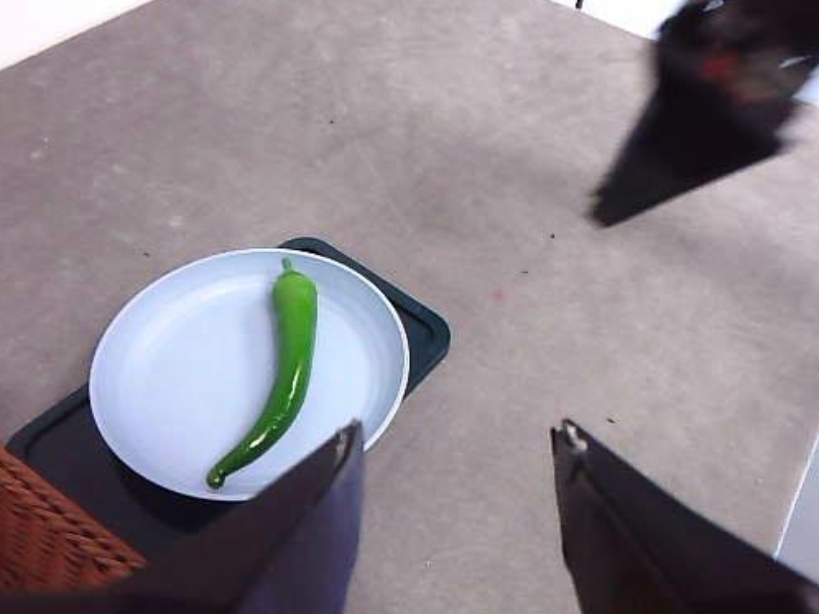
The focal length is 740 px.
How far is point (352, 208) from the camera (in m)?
0.638
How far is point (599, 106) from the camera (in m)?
0.777
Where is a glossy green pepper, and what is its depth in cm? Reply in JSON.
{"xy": [293, 290], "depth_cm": 54.0}
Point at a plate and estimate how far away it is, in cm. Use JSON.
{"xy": [183, 367], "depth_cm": 51.3}
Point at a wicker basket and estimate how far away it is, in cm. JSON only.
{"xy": [0, 532], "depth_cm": 40.2}
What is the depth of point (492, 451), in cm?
49.8
